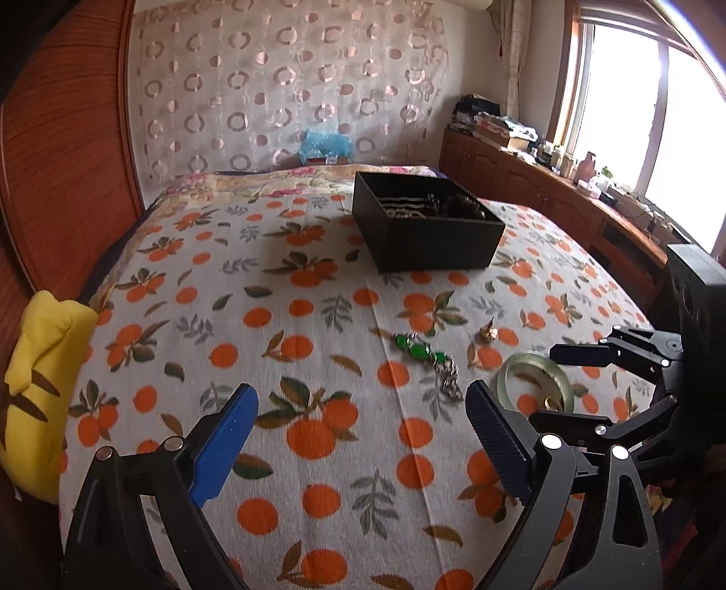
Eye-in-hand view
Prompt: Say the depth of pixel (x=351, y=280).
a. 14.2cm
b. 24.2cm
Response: b

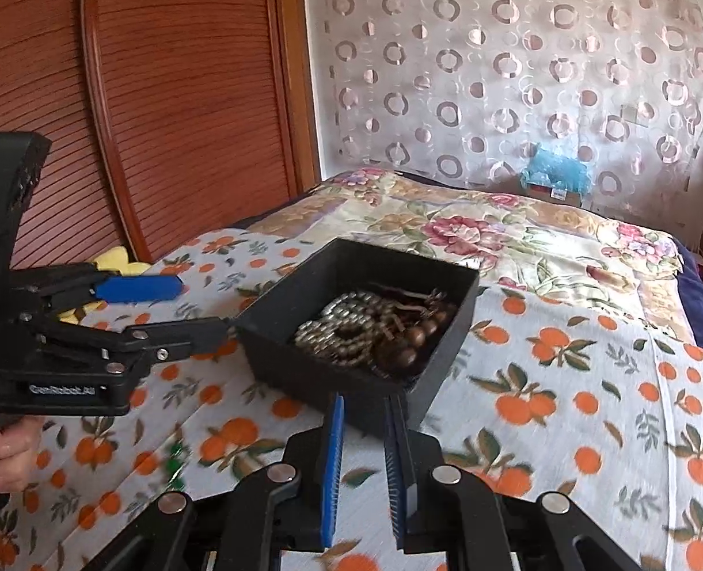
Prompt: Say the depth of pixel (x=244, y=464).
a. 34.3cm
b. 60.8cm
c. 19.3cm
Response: c

